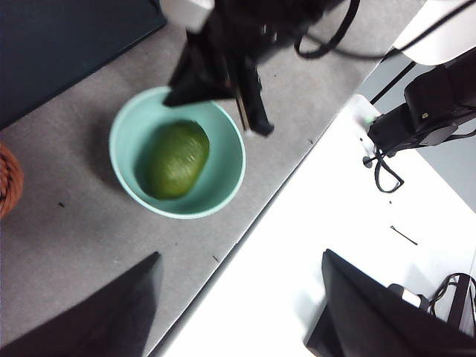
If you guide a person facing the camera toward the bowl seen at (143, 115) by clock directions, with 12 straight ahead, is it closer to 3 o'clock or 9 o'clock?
3 o'clock
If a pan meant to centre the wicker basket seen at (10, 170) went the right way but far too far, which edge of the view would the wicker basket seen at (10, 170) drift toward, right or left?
Right
